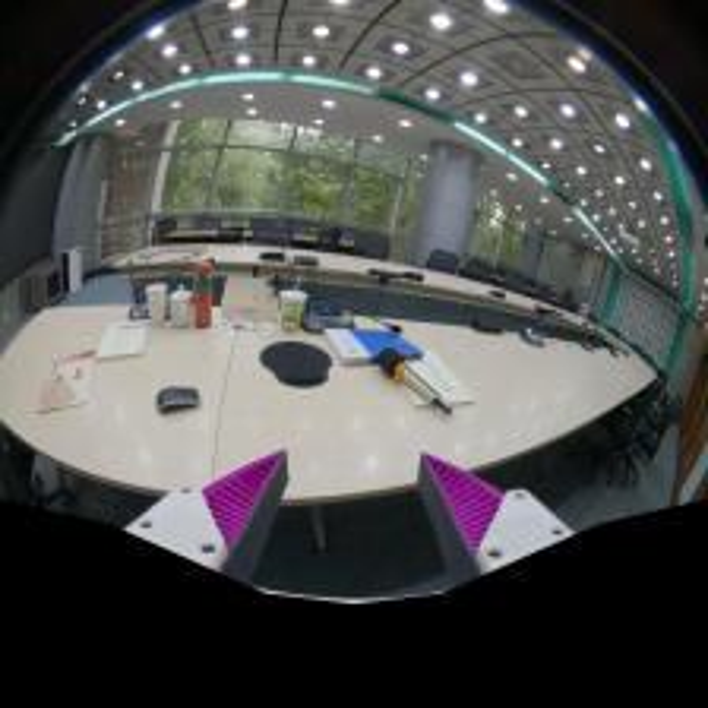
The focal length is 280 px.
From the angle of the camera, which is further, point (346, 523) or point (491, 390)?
point (346, 523)

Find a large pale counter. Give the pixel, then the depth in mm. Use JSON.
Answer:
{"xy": [191, 428], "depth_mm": 472}

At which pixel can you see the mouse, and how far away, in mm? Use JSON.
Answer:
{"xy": [178, 399], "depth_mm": 498}

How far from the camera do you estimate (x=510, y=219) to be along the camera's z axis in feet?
21.19

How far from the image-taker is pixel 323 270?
2.03 metres

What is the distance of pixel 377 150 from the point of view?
15.348 ft

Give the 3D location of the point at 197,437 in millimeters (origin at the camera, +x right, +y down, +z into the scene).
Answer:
(-305, 164, 457)

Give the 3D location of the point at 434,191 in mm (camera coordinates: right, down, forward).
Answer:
(1316, -2660, 3848)

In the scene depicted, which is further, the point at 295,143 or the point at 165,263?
the point at 295,143

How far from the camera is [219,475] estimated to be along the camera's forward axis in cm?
40.0

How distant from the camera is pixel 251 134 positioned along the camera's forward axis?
372.6 cm

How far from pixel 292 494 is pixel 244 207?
5.54 meters

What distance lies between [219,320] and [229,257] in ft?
4.04

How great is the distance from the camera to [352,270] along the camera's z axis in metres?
2.15

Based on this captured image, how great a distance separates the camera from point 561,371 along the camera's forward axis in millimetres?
1193

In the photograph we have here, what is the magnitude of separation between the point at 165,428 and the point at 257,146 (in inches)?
220.14

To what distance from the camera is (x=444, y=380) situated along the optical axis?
32.67 inches

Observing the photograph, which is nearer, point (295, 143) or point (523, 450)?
point (523, 450)

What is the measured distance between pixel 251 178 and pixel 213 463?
5535 millimetres
